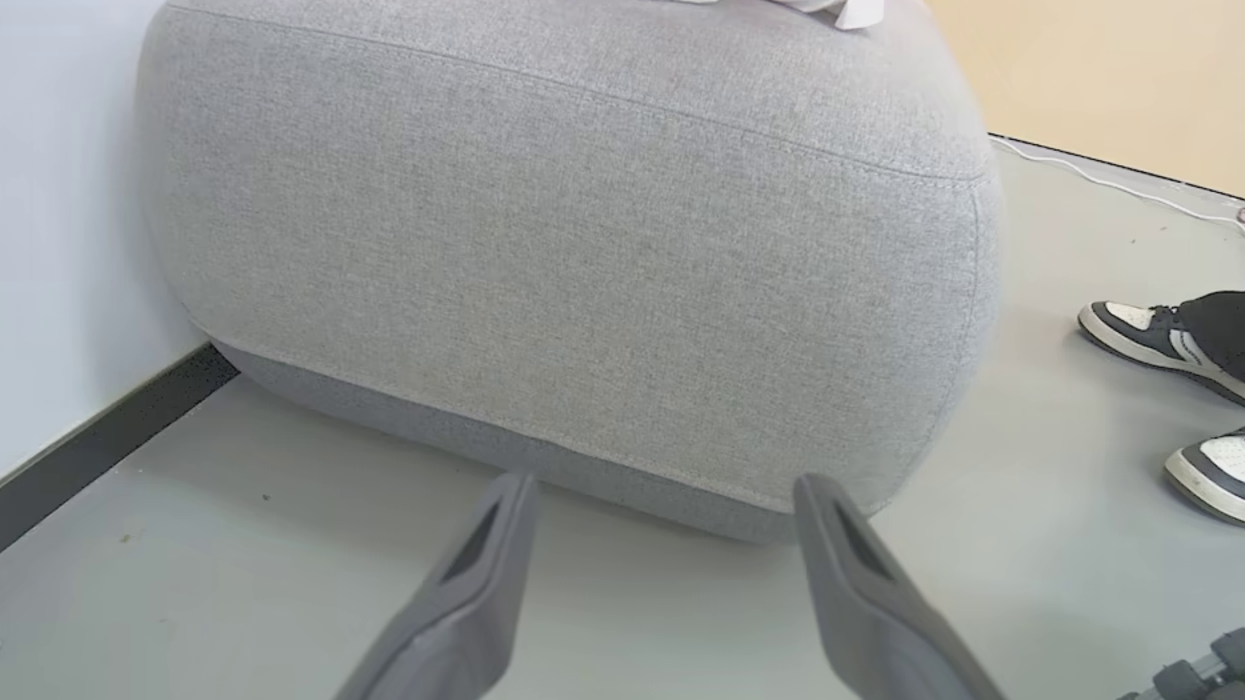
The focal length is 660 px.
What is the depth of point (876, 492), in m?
0.403
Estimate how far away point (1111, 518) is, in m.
0.627
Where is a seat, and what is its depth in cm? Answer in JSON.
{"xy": [572, 206], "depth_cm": 32.8}
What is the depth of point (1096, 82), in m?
1.588
